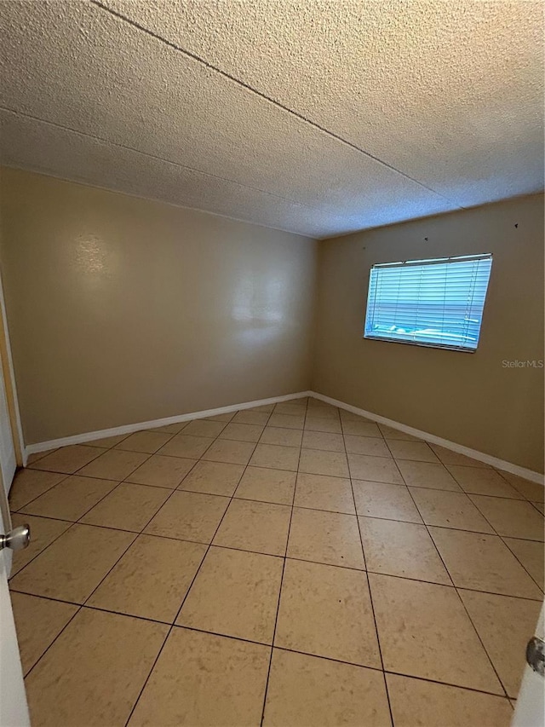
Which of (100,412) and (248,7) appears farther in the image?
(100,412)

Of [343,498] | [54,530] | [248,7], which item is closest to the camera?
[248,7]

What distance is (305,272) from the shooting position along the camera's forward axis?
3.87m

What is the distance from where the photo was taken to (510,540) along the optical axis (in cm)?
169

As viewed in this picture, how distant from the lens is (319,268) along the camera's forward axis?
3973 mm

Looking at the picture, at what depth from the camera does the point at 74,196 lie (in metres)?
2.33

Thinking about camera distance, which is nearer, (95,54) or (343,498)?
(95,54)

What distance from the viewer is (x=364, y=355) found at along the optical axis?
11.5ft

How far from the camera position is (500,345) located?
2.41 metres

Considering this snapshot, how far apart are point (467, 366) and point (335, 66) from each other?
2.49 m

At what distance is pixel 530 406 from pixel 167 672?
113 inches

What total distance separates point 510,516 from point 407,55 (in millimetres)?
2568

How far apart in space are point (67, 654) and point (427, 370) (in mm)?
3179

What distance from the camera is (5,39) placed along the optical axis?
1007 mm

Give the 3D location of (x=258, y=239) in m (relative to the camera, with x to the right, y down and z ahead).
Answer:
(-0.17, -1.47, 3.38)

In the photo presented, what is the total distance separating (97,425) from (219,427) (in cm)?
119

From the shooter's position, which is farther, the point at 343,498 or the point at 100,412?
the point at 100,412

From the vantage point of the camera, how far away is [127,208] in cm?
256

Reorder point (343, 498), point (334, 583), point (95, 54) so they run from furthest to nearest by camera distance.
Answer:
point (343, 498), point (334, 583), point (95, 54)

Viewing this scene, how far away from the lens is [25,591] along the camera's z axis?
4.30 feet

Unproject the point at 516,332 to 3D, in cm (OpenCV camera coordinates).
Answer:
(200, -25, 231)

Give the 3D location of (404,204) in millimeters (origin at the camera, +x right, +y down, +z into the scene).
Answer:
(1159, -1395, 2490)

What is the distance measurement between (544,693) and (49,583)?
1824mm
